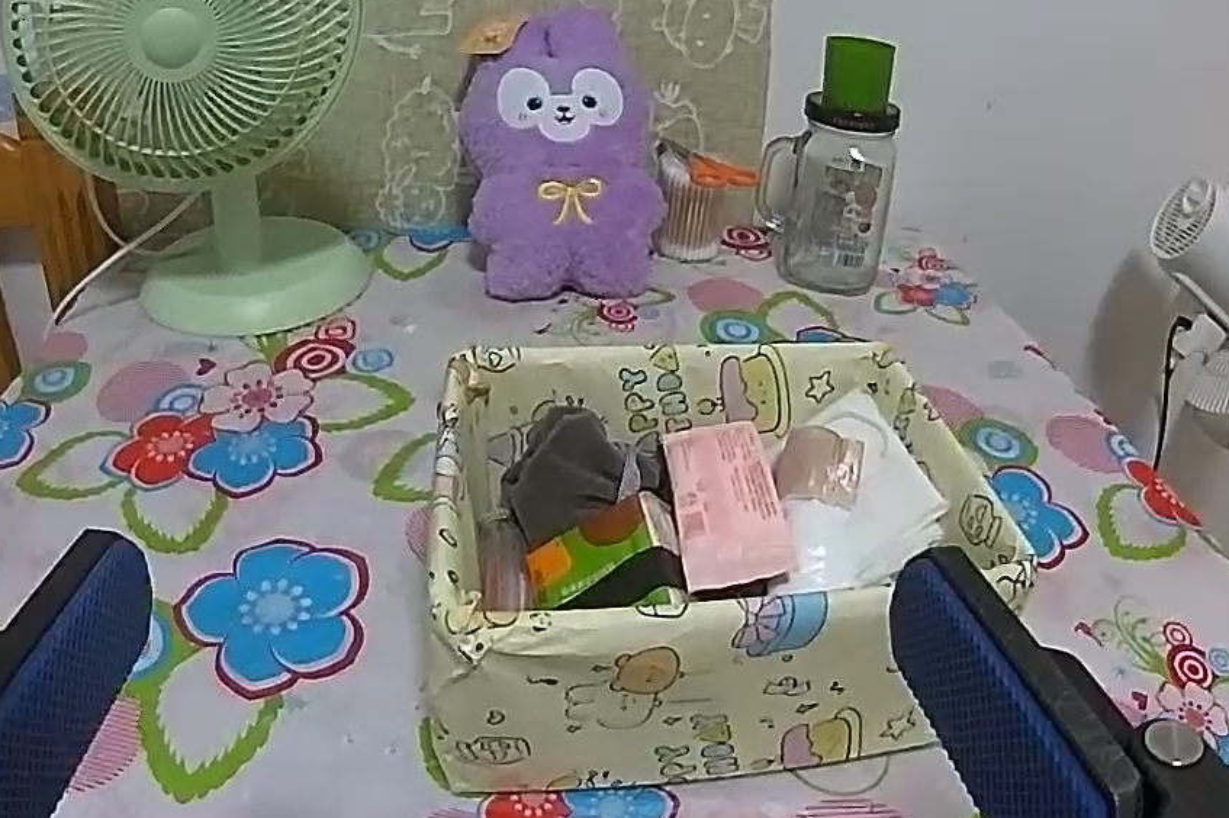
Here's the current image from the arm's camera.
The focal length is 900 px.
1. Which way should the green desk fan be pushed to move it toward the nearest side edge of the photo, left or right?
Left
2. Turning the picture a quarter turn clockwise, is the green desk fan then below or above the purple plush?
Above
